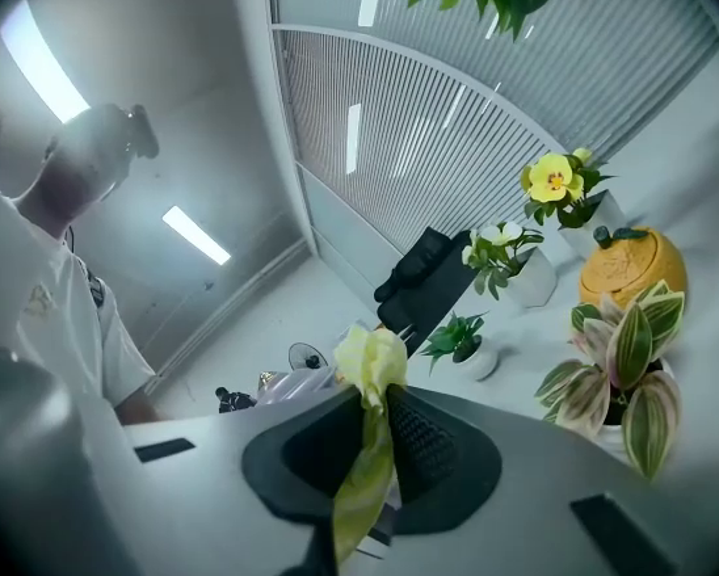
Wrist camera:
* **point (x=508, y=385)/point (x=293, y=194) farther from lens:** Point (x=293, y=194).
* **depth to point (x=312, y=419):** 0.2 ft.
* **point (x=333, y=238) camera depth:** 7.8 ft.
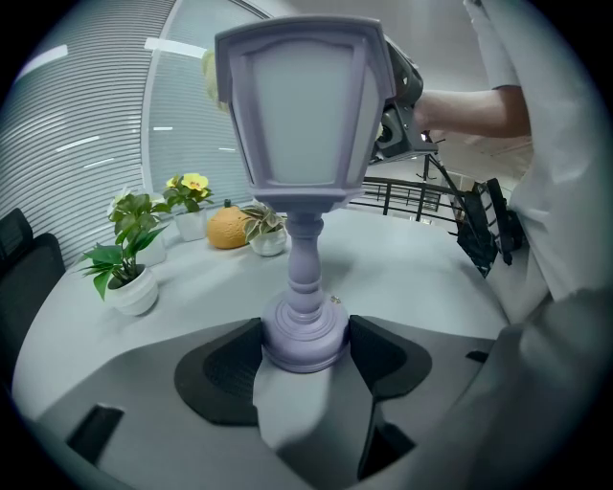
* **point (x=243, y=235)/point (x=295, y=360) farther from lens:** Point (x=243, y=235).
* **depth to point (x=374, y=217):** 1.5 ft.
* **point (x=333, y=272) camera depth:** 0.6 ft.
